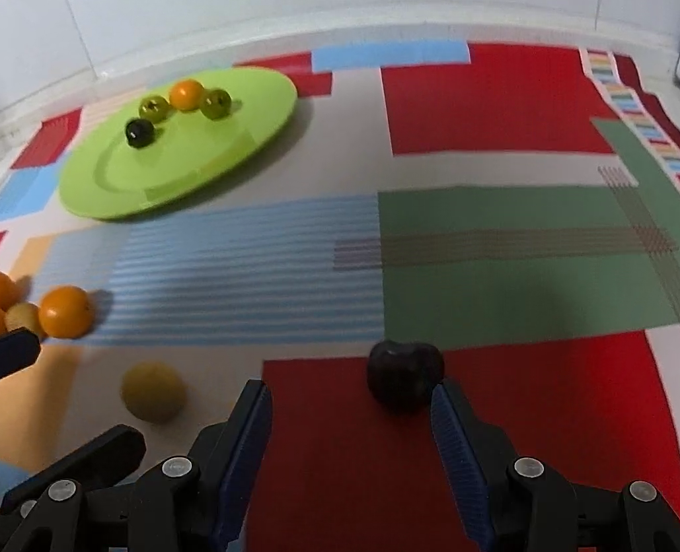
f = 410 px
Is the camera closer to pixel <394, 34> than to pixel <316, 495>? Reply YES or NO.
NO
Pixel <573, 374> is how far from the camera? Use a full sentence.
The estimated depth of pixel <573, 374> from the camera is 15 cm.
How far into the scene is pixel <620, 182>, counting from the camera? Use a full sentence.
The distance between the lens and pixel <620, 182> is 23 cm.
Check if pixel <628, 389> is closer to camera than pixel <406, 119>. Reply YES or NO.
YES
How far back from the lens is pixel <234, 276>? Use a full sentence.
Relative to the camera, pixel <234, 276> sits at a depth of 21 cm.
